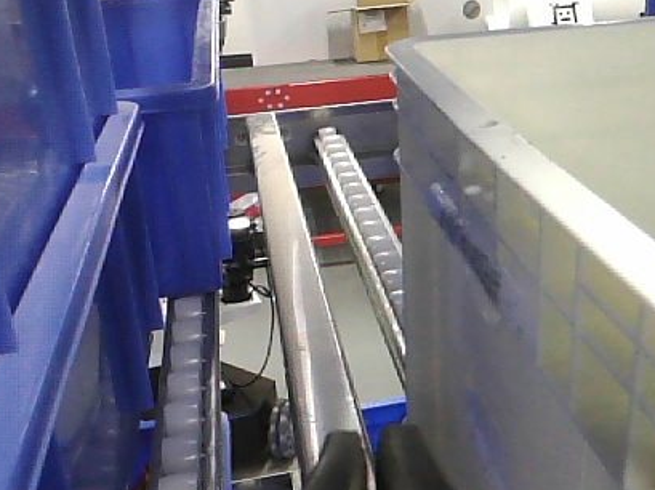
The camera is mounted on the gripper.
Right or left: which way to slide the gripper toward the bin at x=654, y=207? Right
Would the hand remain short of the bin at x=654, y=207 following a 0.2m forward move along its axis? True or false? True
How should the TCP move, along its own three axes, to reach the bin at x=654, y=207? Right 0.157m / down 0.043m / forward 0.302m
